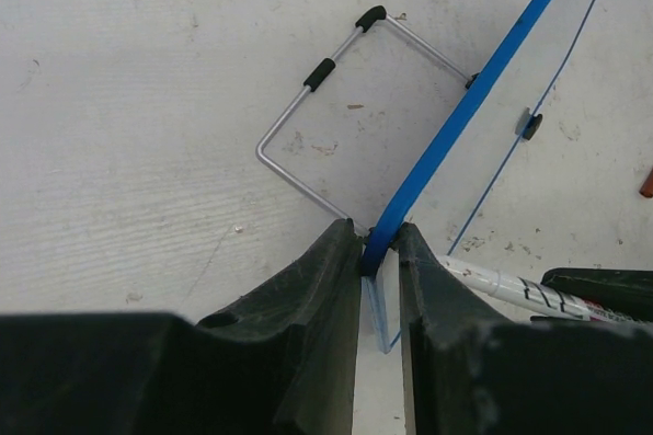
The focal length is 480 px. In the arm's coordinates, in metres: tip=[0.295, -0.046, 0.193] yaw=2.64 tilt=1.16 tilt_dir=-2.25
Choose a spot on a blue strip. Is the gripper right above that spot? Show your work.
Blue strip: pixel (425, 167)
Going straight down, the gripper lands at: (376, 231)
Gap right in the picture ≈ 0.007 m
Gap up in the picture ≈ 0.017 m
Picture right, in the arm's axes = (cos(yaw), sin(yaw)) = (cos(2.64), sin(2.64)) = (-0.877, 0.481)
Picture up, in the arm's axes = (-sin(yaw), cos(yaw)) = (-0.481, -0.877)
Move = gap right × picture right + gap up × picture up = 0.007 × (-0.877, 0.481) + 0.017 × (-0.481, -0.877) = (-0.014, -0.012) m
New position = tip + move = (0.295, -0.046) + (-0.014, -0.012) = (0.281, -0.058) m
Distance to move = √((-0.014)² + (-0.012)²) = 0.018 m
Lined up (within 0.02 m)? 0.018 < 0.02, so yes
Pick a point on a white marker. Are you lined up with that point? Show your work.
White marker: pixel (506, 287)
Going straight down, the gripper lands at: (376, 231)
Gap right in the picture ≈ 0.050 m
Gap up in the picture ≈ -0.016 m
Picture right, in the arm's axes = (cos(yaw), sin(yaw)) = (cos(2.64), sin(2.64)) = (-0.877, 0.481)
Picture up, in the arm's axes = (-sin(yaw), cos(yaw)) = (-0.481, -0.877)
Move = gap right × picture right + gap up × picture up = 0.050 × (-0.877, 0.481) + (-0.016) × (-0.481, -0.877) = (-0.036, 0.038) m
New position = tip + move = (0.295, -0.046) + (-0.036, 0.038) = (0.259, -0.008) m
Distance to move = √((-0.036)² + 0.038²) = 0.052 m
Lined up (within 0.02 m)? 0.052 ≥ 0.02, so no
